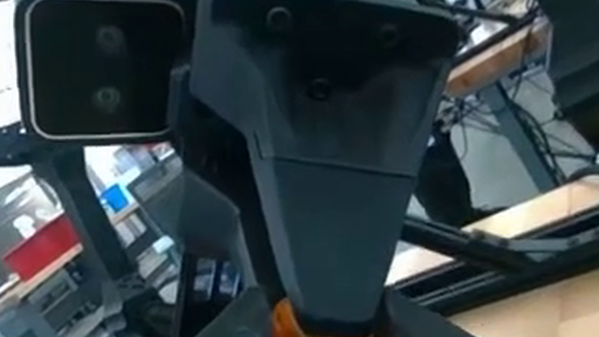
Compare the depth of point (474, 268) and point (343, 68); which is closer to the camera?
Point (343, 68)

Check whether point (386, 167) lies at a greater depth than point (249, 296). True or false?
True

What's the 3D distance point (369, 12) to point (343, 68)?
Approximately 0.013m

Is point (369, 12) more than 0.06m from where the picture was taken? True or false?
True

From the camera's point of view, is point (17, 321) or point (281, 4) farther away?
Point (17, 321)

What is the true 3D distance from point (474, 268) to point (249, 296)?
Approximately 0.505m

